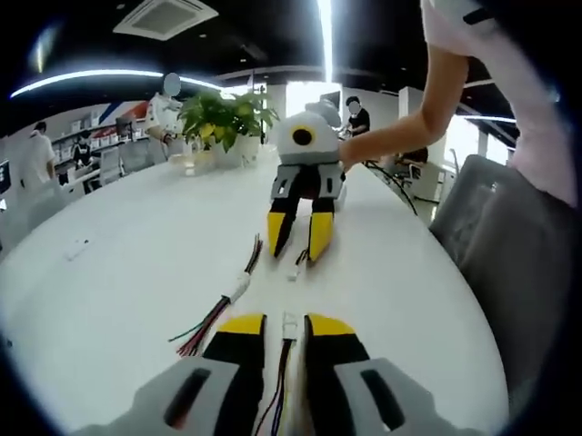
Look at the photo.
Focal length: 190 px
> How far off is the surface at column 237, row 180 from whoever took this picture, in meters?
0.507
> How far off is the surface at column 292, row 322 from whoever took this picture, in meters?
0.135
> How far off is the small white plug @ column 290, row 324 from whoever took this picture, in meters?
0.133
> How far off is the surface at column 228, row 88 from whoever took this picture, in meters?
4.561
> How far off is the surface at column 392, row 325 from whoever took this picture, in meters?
0.126
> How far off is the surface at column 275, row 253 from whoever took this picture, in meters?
0.194
